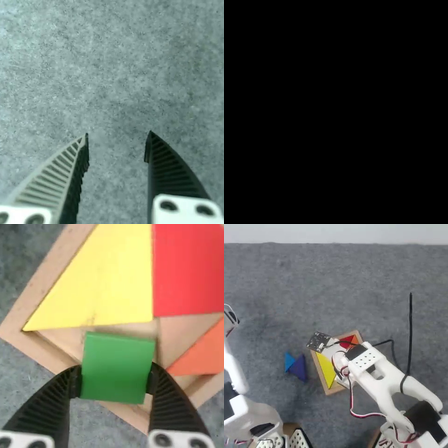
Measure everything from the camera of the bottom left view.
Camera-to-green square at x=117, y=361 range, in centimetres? 11.0 cm.
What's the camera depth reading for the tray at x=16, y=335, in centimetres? 11.1 cm.
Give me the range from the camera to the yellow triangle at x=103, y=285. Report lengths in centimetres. 10.2 cm.
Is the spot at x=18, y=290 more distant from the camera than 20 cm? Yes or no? No.
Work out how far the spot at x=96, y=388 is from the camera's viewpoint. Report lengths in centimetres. 11.5 cm.
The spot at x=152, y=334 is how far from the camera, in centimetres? 12.0 cm.
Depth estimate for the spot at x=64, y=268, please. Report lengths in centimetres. 9.9 cm.
